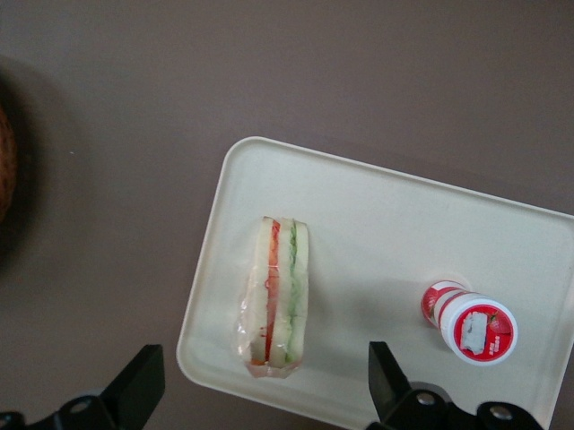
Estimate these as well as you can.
How far away from the viewer does the tray seen at <377, 225> sit, in millimetres? Just the number.
352
How far is the point at <446, 364> away from the tray seen at <377, 225>, in millimetres? Just the number.
157
how far away is the point at <490, 281> from the camera in this shot
I need it in millimetres. Just the number.
346
What is the true 3D distance from the point at <526, 256> to the point at <476, 369>, in millimetres? Just the number.
124
Say how far the point at <490, 281> is from the point at <549, 245>. I need it in millimetres. Just the number.
67
